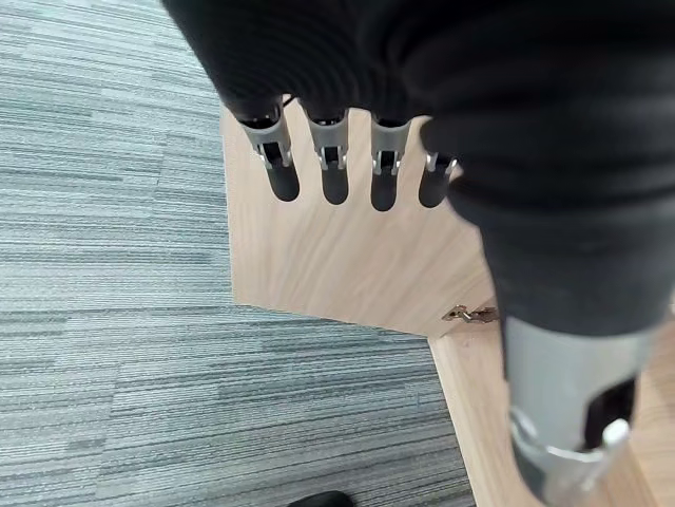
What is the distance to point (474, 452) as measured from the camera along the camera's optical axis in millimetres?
535

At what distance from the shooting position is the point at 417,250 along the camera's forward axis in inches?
15.92

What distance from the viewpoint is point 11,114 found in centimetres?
65.7

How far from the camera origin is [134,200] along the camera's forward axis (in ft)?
2.084

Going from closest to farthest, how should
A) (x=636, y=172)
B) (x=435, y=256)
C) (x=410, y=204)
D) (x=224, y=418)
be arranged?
(x=636, y=172), (x=410, y=204), (x=435, y=256), (x=224, y=418)

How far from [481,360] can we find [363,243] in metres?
0.347

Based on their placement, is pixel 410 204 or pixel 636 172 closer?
pixel 636 172

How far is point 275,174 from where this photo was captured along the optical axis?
0.508 feet

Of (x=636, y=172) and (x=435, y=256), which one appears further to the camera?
(x=435, y=256)

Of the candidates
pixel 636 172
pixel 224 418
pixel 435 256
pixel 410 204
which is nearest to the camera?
pixel 636 172

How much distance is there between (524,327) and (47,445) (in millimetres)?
584

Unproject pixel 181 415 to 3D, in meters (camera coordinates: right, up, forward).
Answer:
(-0.235, -0.206, 0.478)

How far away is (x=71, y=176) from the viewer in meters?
0.624

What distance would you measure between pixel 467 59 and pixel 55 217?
0.746m

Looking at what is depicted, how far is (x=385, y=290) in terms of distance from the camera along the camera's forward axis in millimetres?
484

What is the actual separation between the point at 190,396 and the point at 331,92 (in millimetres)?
526

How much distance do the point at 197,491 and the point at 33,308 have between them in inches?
14.33

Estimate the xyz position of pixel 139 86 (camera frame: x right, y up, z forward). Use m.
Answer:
(-0.494, 0.451, 0.797)

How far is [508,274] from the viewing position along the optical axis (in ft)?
0.209

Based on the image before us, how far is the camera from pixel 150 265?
578mm

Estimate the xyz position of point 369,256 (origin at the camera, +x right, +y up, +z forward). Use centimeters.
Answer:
(3.2, 2.1, 41.5)

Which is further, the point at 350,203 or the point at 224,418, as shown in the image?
the point at 224,418

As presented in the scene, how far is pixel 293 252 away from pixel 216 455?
0.310 m
